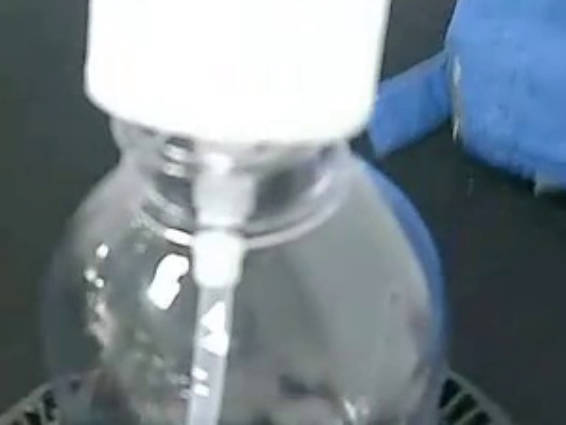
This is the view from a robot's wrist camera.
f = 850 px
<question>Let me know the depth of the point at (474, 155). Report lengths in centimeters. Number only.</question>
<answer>24.0</answer>
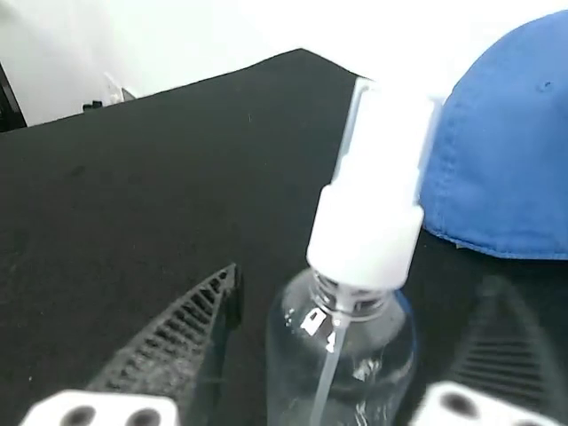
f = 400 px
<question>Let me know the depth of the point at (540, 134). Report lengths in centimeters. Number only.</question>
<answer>19.5</answer>
